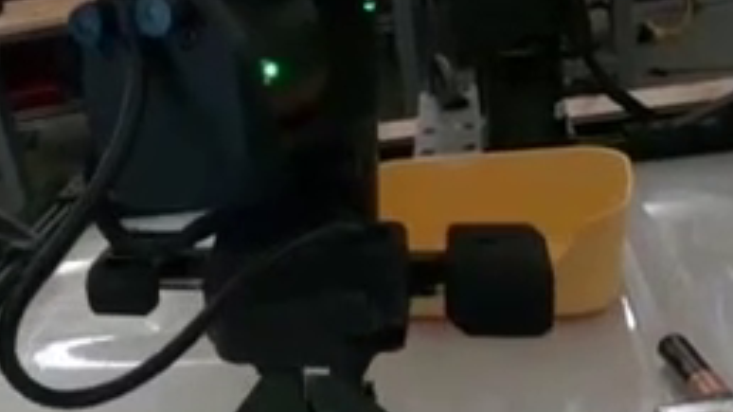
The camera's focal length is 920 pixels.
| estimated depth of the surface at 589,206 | 55.5 centimetres |
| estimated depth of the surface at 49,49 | 349.1 centimetres |
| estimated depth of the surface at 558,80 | 68.9 centimetres |
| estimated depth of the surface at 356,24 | 33.6 centimetres |
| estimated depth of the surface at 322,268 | 31.2 centimetres |
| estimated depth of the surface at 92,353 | 52.5 centimetres |
